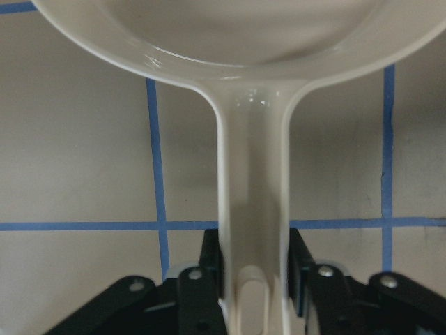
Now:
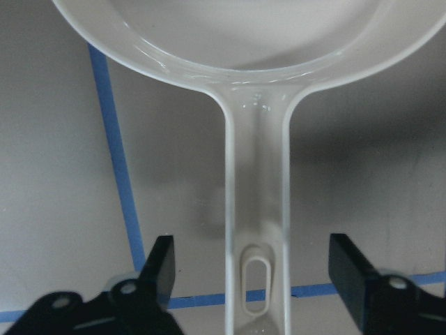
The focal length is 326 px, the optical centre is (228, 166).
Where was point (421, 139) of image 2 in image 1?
[359, 115]
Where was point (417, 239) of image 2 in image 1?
[358, 190]
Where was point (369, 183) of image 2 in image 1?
[322, 145]
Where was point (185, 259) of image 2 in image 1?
[190, 193]
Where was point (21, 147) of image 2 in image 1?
[90, 106]
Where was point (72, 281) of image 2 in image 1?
[112, 203]
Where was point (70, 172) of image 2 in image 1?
[119, 125]
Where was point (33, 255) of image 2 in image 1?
[88, 182]
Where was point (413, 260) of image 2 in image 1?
[356, 207]
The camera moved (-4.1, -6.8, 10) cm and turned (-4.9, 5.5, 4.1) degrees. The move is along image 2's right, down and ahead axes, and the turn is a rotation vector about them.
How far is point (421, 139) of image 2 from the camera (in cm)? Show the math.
Same point in image 1: (359, 115)
Lens distortion: small
With the camera's turn undone = (359, 115) rotated by (4.9, -5.5, -4.1) degrees = (321, 80)
Parallax in x = 321 - 421 = -100 px
Pixels from centre = 321 - 228 = 93 px
Depth = (focal length · move right - pixels from centre · move ahead) / parallax = (326 · (-4.1) - 93 · 10) / (-100) = (-1336.6 - 930) / (-100) = -2266.6 / (-100) = 22.7 cm
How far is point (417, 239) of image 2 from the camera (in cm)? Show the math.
Same point in image 1: (358, 190)
Lens distortion: small
With the camera's turn undone = (358, 190) rotated by (4.9, -5.5, -4.1) degrees = (323, 154)
Parallax in x = 323 - 417 = -94 px
Pixels from centre = 323 - 228 = 95 px
Depth = (focal length · move right - pixels from centre · move ahead) / parallax = (326 · (-4.1) - 95 · 10) / (-94) = (-1336.6 - 950) / (-94) = -2286.6 / (-94) = 24.3 cm
